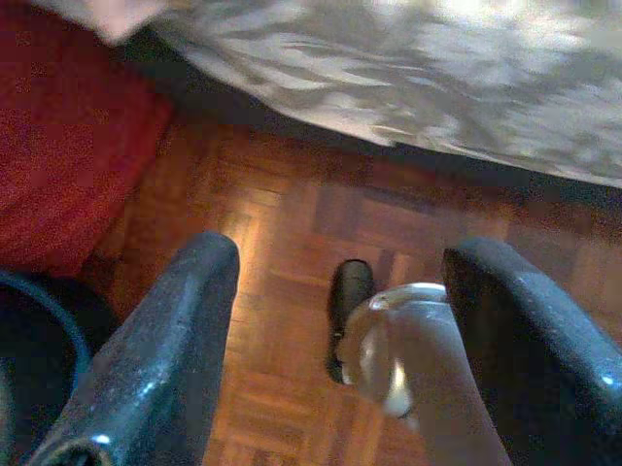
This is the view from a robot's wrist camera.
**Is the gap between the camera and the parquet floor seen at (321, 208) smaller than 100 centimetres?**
Yes

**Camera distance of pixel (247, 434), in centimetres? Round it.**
68 centimetres

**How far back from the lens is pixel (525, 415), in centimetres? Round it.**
7 centimetres

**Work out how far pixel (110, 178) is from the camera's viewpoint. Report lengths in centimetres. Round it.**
59 centimetres

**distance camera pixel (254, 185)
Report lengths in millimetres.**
671 millimetres

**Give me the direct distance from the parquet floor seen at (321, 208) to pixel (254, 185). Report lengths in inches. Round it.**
5 inches

